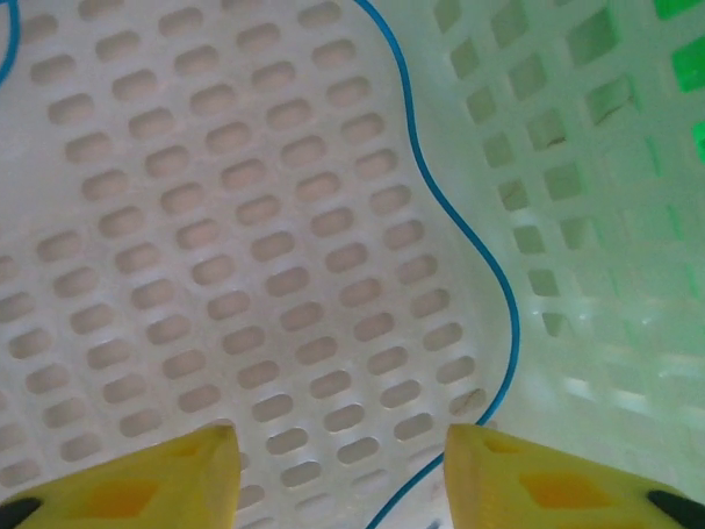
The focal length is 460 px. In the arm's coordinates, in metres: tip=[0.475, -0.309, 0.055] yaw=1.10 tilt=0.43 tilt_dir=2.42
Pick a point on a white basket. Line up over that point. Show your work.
White basket: pixel (194, 233)
Spot straight below the gripper: (331, 413)
Error right in the image ≈ -0.032 m
Error up in the image ≈ 0.045 m
Image right, in the arm's axes = (cos(yaw), sin(yaw)) = (cos(1.10), sin(1.10)) = (0.454, 0.891)
Image up, in the arm's axes = (-sin(yaw), cos(yaw)) = (-0.891, 0.454)
Move = error right · image right + error up · image up = -0.032 · (0.454, 0.891) + 0.045 · (-0.891, 0.454) = (-0.055, -0.008) m
Target = tip + move = (0.475, -0.309) + (-0.055, -0.008) = (0.420, -0.317) m
Distance to move = √((-0.055)² + (-0.008)²) = 0.056 m
Lined up before moving (within 0.02 m)? 0.056 ≥ 0.02, so no
